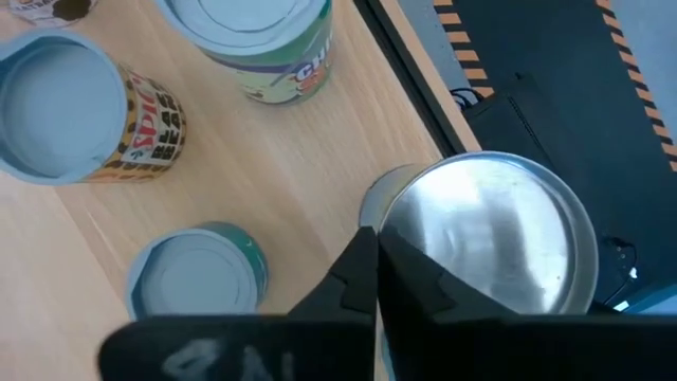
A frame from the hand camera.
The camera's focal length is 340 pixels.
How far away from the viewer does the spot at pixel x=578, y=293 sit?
0.112 m
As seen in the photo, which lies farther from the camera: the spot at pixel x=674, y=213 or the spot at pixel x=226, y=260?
the spot at pixel x=674, y=213
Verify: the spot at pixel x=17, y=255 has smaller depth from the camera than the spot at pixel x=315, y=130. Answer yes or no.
no
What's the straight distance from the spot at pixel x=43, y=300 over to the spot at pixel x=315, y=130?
0.233 m
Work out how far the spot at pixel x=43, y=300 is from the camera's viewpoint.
0.244 m
